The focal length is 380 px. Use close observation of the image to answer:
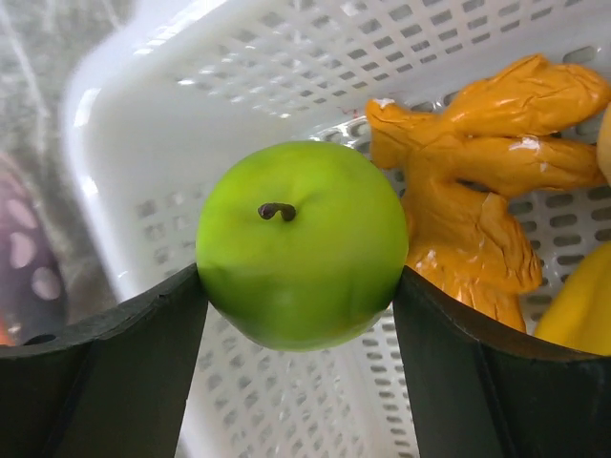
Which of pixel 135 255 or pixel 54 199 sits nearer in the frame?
pixel 135 255

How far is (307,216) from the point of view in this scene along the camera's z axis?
0.12 metres

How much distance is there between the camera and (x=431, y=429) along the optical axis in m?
0.10

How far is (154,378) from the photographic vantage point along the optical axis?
0.321 feet

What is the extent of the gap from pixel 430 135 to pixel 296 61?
6.5 cm

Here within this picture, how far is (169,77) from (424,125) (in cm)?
10.4

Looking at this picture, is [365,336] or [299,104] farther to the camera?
[365,336]

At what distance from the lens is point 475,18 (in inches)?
5.24

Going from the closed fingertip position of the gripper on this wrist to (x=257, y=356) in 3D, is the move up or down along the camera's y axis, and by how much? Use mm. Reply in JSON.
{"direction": "down", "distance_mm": 47}

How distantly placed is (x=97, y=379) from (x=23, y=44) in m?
0.33

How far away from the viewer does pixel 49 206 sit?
0.34 meters

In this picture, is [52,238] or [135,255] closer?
[135,255]

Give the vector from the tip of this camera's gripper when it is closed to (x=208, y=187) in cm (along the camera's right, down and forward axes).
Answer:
(-4.4, -3.7, 2.8)

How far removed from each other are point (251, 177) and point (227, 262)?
0.03 m

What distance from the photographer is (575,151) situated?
0.14 meters

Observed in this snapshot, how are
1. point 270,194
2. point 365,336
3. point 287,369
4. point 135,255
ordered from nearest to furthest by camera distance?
point 270,194, point 135,255, point 287,369, point 365,336

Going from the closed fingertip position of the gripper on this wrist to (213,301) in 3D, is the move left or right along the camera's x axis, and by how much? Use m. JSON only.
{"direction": "left", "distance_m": 0.029}

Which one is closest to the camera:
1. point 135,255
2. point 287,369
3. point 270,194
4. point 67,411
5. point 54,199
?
point 67,411

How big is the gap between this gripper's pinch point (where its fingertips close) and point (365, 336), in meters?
0.10

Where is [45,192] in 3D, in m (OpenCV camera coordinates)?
(-0.242, -0.032, 0.336)

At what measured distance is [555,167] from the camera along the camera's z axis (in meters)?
0.14

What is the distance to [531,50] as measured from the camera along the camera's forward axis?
153mm

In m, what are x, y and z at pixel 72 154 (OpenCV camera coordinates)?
(-0.092, -0.028, 0.141)

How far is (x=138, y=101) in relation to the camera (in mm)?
135

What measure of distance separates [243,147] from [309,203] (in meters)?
0.09

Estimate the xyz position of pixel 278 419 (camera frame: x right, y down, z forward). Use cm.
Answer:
(-1.8, 10.1, 19.6)

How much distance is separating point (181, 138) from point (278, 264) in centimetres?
8.2
